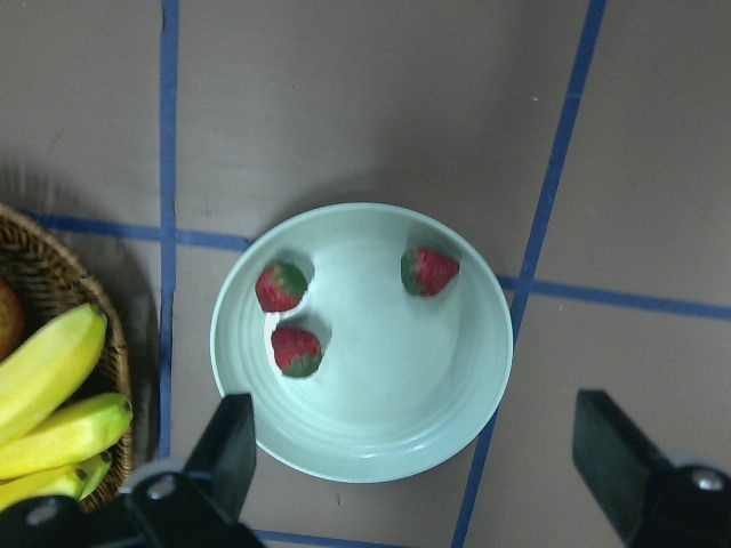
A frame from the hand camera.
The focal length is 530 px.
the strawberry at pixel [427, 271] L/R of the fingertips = right
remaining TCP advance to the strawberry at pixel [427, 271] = 0.173m
